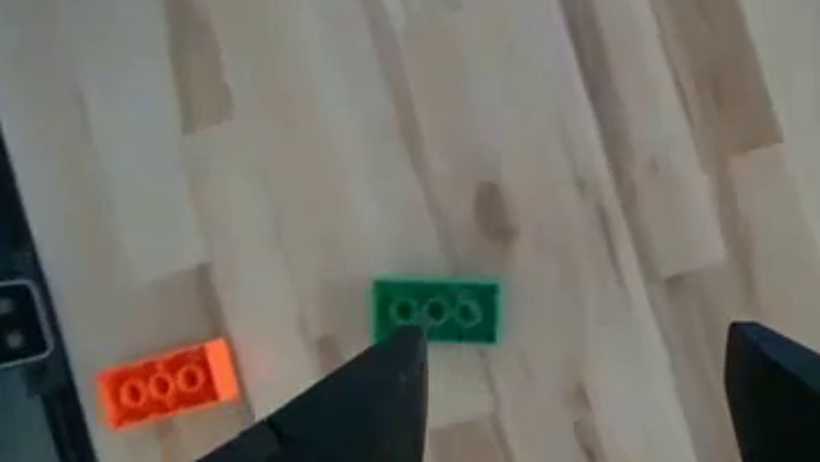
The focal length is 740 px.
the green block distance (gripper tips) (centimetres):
26.1
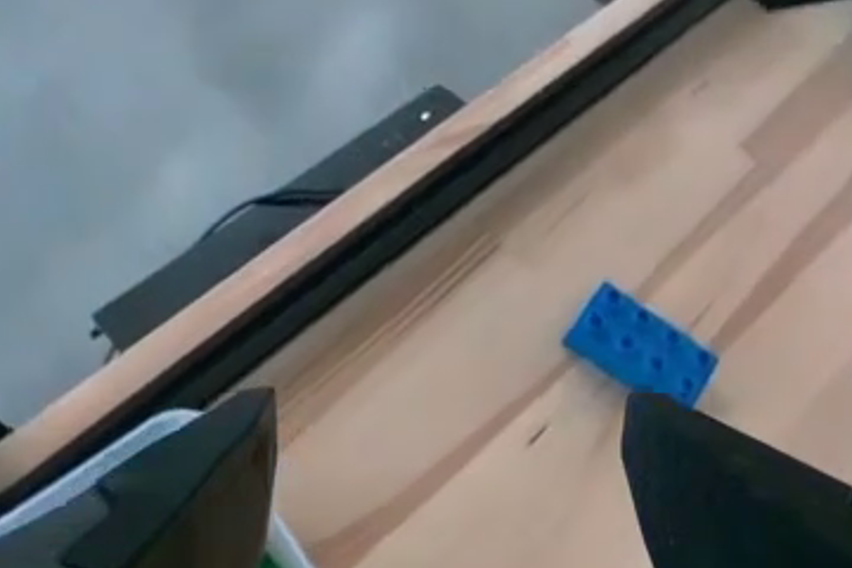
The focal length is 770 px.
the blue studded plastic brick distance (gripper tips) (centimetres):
25.9
